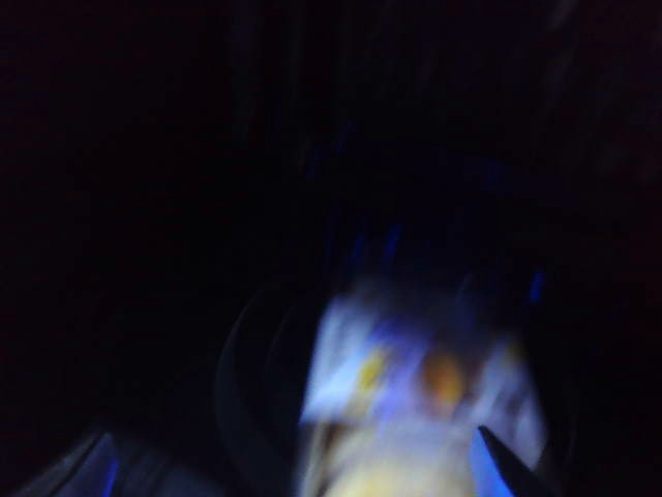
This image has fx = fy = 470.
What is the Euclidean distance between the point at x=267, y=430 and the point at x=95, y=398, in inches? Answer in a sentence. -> The point at x=267, y=430 and the point at x=95, y=398 sit about 2.8 inches from each other.
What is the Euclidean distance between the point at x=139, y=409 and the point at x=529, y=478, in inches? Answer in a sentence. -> The point at x=139, y=409 and the point at x=529, y=478 sit about 6.2 inches from each other.
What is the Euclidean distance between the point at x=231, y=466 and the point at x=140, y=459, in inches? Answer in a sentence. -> The point at x=231, y=466 and the point at x=140, y=459 sit about 1.3 inches from each other.
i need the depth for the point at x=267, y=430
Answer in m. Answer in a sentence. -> Measured from the camera, the point at x=267, y=430 is 0.189 meters away.
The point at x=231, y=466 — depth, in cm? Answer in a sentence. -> Along the camera's viewing axis, the point at x=231, y=466 is 17.6 centimeters out.
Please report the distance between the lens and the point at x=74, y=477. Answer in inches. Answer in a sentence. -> The distance between the lens and the point at x=74, y=477 is 3.1 inches.
